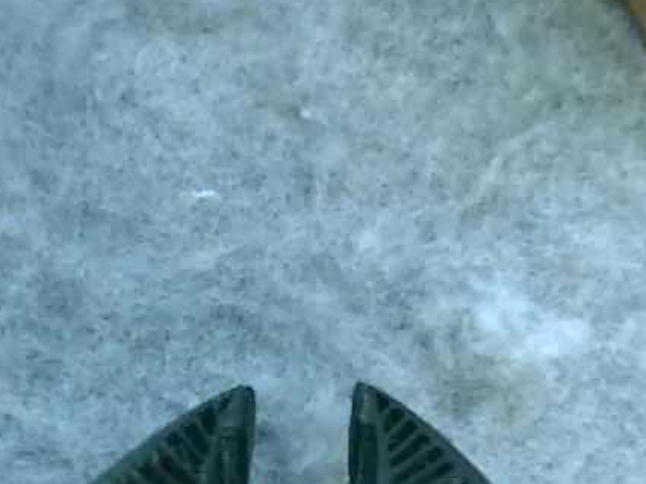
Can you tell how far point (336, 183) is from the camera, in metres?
0.146 metres or so.
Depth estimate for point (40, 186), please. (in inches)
5.7 inches, roughly.
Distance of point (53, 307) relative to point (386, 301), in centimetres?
approx 6.9 centimetres
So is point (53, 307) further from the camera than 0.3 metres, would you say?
No
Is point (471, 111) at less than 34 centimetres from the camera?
Yes
